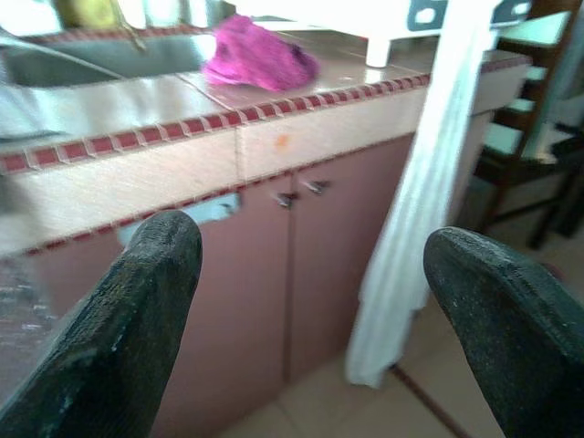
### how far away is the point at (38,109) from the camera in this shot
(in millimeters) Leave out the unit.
350

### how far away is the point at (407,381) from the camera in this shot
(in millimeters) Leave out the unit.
923

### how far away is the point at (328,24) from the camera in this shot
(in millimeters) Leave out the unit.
533

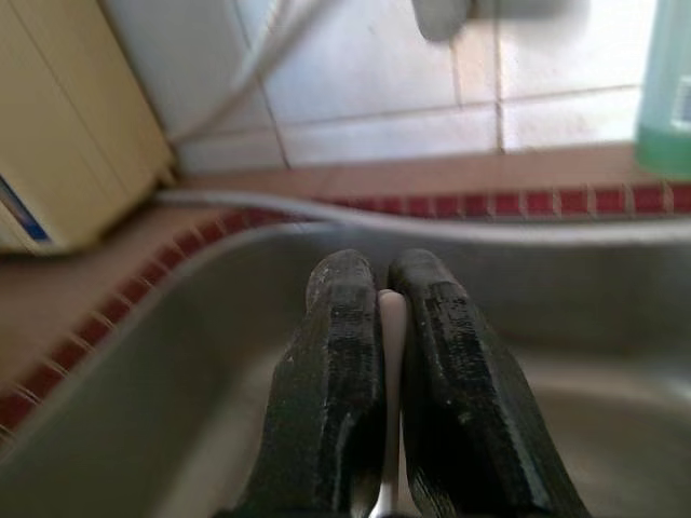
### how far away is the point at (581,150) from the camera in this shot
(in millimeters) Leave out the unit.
308

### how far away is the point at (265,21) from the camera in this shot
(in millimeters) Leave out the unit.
334

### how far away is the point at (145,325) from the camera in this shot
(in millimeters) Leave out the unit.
298

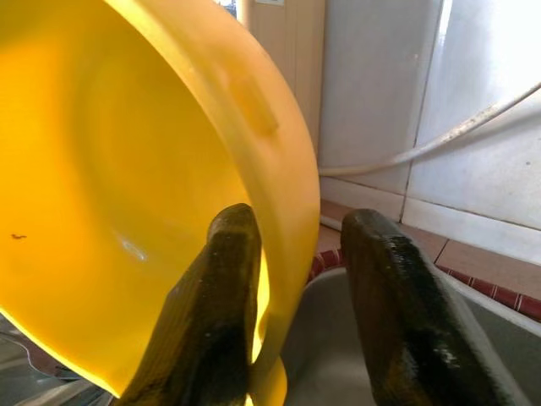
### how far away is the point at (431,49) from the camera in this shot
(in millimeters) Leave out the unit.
344

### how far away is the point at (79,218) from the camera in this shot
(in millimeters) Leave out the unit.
151

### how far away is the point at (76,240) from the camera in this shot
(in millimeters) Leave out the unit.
150

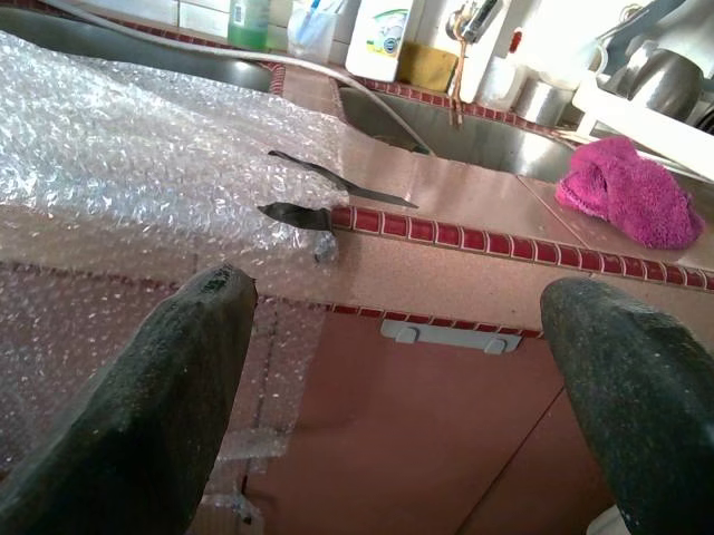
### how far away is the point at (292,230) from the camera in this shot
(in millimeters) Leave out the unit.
268

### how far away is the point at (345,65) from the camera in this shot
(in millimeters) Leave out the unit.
775

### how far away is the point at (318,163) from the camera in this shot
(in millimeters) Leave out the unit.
326

